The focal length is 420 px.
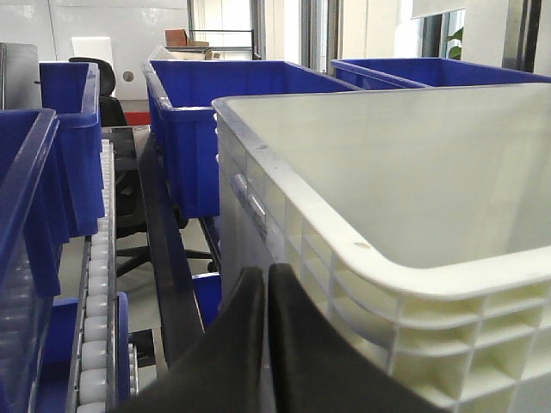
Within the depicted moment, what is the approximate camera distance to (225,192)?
35.5 centimetres

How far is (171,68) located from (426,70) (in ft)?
2.043

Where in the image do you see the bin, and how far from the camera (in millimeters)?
(343, 283), 152 millimeters

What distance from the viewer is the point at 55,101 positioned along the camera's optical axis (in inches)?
36.31

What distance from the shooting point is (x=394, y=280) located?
13.4cm

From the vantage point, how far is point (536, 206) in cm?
49.3

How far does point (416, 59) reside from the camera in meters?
1.082

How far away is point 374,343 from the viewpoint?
147 mm

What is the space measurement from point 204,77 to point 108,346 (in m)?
0.730

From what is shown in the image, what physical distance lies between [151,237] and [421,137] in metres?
0.356

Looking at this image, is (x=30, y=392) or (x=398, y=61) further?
(x=398, y=61)

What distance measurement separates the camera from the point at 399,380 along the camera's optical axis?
5.61 inches

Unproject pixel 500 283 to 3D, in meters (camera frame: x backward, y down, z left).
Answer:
(-0.134, 0.030, -0.074)

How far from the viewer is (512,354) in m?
0.158

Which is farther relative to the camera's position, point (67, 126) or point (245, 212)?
point (67, 126)

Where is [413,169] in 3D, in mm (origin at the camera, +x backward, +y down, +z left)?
(-453, -18, -158)

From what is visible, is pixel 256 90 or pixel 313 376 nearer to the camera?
pixel 313 376
